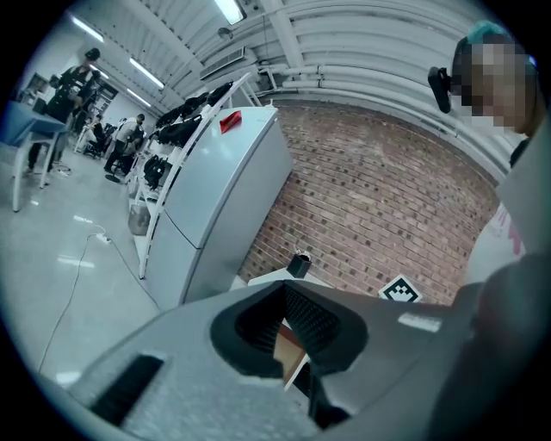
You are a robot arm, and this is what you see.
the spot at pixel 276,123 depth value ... 26.1 inches
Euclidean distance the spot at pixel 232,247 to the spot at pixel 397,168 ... 57.0 inches
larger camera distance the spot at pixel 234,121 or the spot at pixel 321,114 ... the spot at pixel 321,114
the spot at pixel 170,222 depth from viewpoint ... 26.7 inches
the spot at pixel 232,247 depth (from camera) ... 33.1 inches
